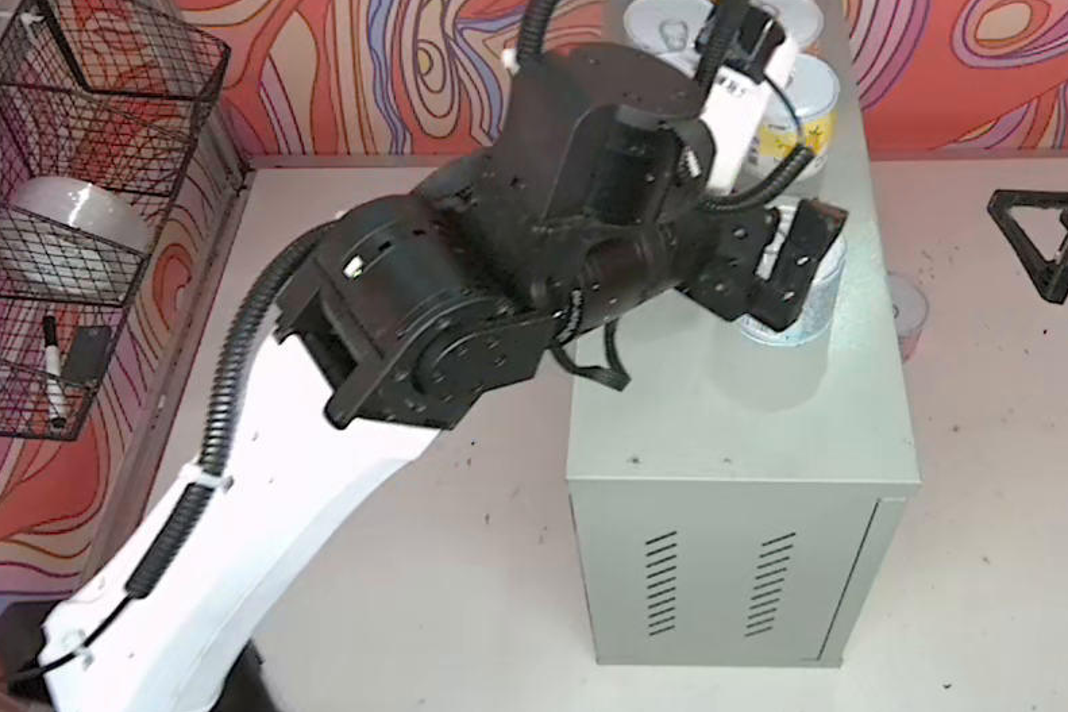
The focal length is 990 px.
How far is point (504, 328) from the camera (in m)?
0.367
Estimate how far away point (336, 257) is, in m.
0.376
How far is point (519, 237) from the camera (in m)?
0.386
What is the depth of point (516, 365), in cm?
38.9
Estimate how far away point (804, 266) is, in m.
0.485
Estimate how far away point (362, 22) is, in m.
1.125
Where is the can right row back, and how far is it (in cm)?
(910, 306), 102.4 cm
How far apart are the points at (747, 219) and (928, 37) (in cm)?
78.2
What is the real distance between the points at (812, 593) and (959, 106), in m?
0.717
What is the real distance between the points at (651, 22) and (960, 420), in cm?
52.5
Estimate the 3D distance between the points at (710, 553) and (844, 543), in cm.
8.9
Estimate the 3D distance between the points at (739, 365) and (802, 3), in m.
0.309
